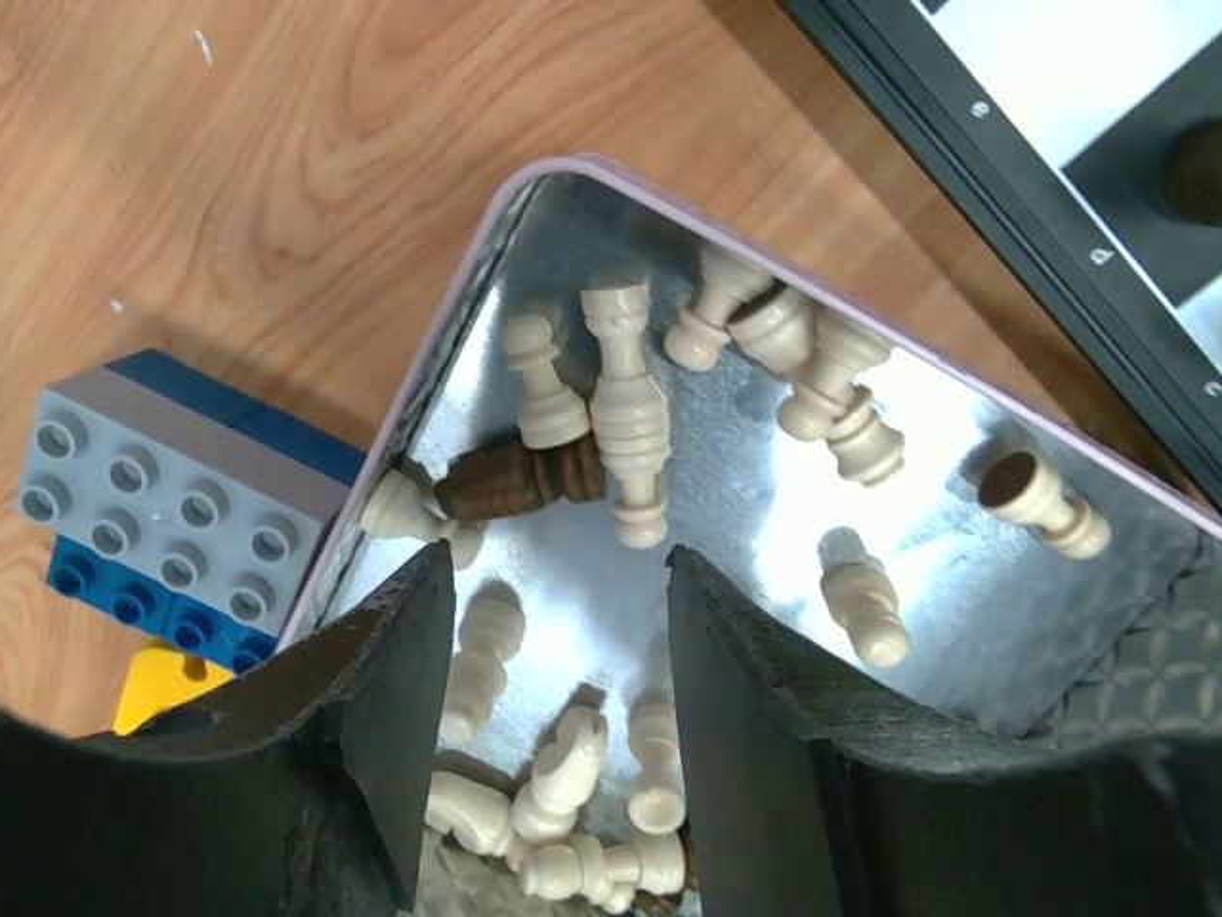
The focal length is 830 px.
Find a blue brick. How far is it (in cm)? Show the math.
Pixel: (168, 377)
Edge pixels: (127, 356), (247, 416)
Size in the image = √((247 − 127)² + (416 − 356)²) = 134 px
Real size ≈ 3.1 cm
Depth = focal length × real size ÷ size in the image = 830 × 3.1 ÷ 134 = 19.2 cm
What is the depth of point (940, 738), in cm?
7.0
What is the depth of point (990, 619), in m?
0.20
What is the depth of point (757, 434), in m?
0.19
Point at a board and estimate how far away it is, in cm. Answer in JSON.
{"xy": [1039, 96], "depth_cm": 14.3}
